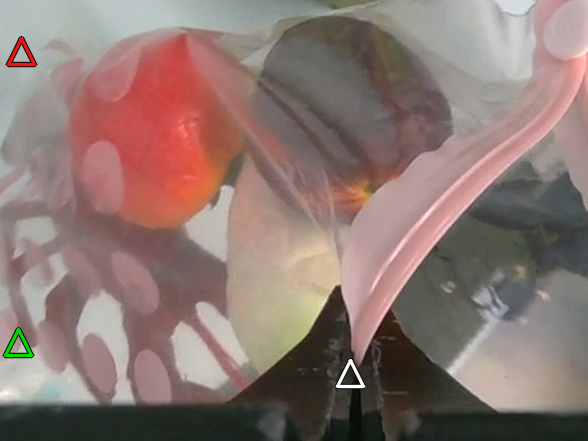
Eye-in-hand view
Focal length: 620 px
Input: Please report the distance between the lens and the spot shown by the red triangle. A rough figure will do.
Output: Roughly 44 centimeters.
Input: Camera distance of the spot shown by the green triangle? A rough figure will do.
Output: Roughly 43 centimeters.
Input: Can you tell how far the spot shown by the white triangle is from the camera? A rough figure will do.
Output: Roughly 9 centimeters.
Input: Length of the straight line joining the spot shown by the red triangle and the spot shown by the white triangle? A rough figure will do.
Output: Roughly 41 centimeters.
